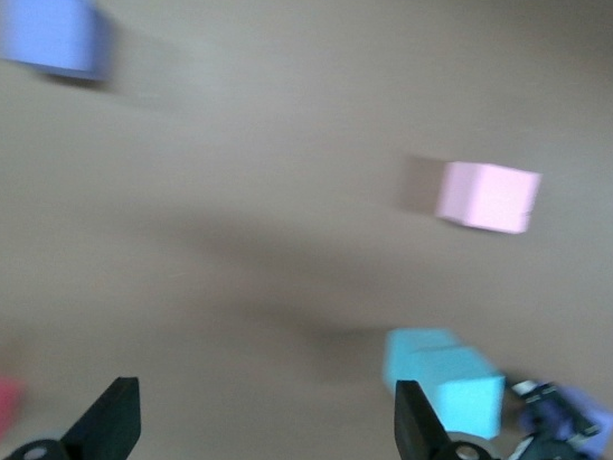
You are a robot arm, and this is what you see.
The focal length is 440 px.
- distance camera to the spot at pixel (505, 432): 55 cm
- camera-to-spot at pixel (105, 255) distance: 43 cm
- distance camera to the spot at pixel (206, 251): 45 cm
